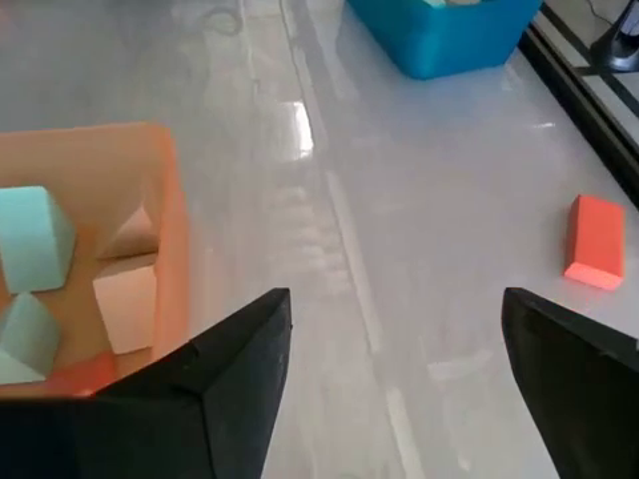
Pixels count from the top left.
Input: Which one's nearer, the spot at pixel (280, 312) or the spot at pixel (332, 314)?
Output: the spot at pixel (280, 312)
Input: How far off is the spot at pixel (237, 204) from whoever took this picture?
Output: 294 mm
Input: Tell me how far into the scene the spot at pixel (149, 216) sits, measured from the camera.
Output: 244 mm
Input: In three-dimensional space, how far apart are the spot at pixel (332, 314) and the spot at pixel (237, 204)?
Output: 103 mm
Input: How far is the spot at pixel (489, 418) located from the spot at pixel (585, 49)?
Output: 2229 mm
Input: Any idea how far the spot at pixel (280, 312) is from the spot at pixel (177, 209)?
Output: 167 mm
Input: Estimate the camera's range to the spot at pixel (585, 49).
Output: 1875 mm
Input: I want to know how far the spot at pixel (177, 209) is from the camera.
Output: 243 mm
